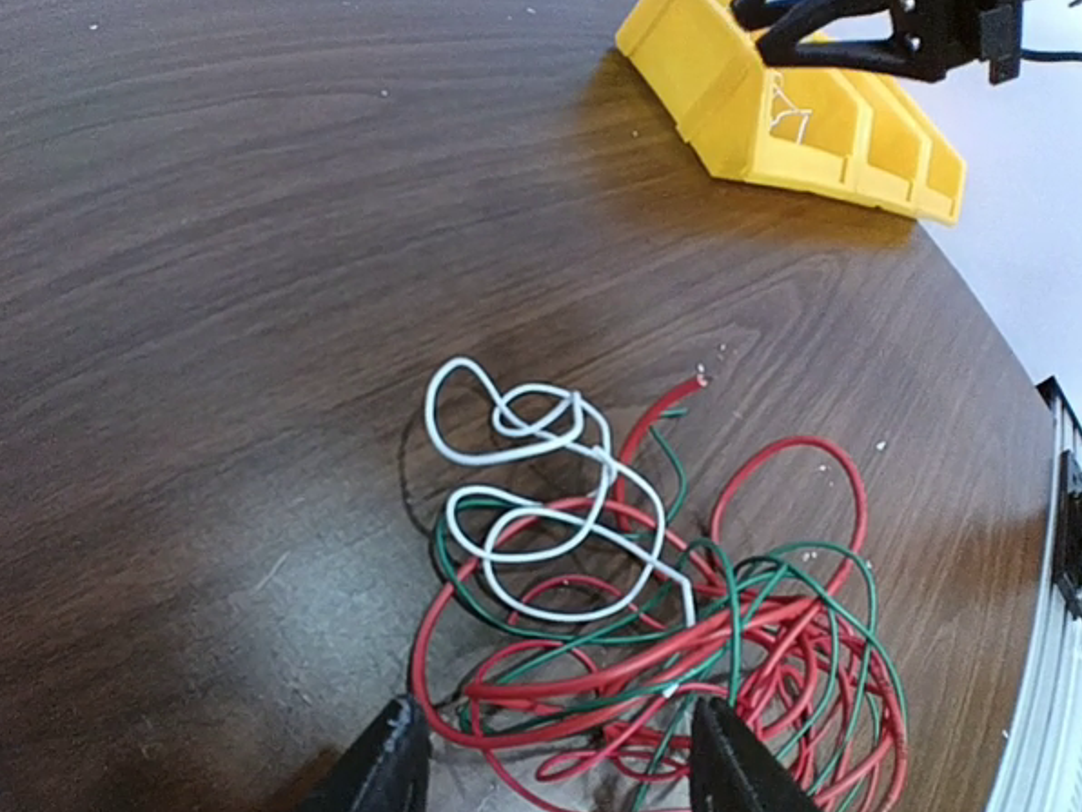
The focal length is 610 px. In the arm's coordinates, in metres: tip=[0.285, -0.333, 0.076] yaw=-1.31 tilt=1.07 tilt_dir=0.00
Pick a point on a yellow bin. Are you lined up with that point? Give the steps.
Yellow bin: pixel (834, 133)
Going straight down, the gripper lands at: (484, 735)
Error right in the image: about 0.210 m
Error up in the image: about 0.354 m
Image right, in the arm's axes = (cos(yaw), sin(yaw)) = (cos(-1.31), sin(-1.31)) = (0.258, -0.966)
Image up, in the arm's axes = (-sin(yaw), cos(yaw)) = (0.966, 0.258)
Move = error right * image right + error up * image up = 0.210 * (0.258, -0.966) + 0.354 * (0.966, 0.258) = (0.396, -0.112) m
Goal = tip + move = (0.285, -0.333) + (0.396, -0.112) = (0.681, -0.445) m
Distance to move = sqrt(0.396^2 + (-0.112)^2) = 0.412 m
Lined up (within 0.02 m)? 0.412 >= 0.02, so no
